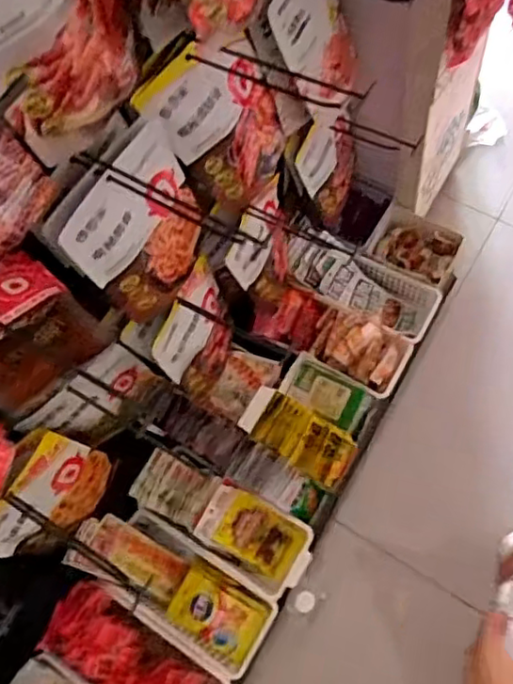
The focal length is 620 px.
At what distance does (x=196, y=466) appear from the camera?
1120 mm

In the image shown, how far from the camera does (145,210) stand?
729 millimetres

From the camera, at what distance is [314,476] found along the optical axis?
3.498 ft

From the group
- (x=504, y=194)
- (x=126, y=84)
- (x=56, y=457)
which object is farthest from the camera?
(x=504, y=194)

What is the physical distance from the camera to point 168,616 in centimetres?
107.9

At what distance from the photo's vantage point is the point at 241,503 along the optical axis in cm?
106.5

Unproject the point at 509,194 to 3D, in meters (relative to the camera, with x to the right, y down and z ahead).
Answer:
(0.706, -0.410, 1.633)

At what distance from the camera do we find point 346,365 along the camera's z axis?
3.743ft

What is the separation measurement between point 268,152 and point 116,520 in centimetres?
65.5

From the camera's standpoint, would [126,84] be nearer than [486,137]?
Yes

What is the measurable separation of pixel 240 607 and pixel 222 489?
20.0cm

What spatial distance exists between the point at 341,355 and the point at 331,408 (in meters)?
0.102

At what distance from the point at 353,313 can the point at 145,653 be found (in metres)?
0.640

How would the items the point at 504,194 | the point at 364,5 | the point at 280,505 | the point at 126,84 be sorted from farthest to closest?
the point at 504,194, the point at 280,505, the point at 364,5, the point at 126,84

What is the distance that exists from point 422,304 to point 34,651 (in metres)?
0.890

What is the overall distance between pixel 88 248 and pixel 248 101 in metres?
0.301

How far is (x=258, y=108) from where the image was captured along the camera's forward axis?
32.66 inches

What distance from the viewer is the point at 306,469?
106.6 centimetres

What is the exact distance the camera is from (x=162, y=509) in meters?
1.073

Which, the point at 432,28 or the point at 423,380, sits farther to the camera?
the point at 423,380

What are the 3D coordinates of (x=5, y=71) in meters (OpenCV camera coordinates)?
(-0.201, -0.219, 0.503)

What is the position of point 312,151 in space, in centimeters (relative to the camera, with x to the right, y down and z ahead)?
(9.4, -32.1, 101.0)

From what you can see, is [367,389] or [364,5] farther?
[367,389]
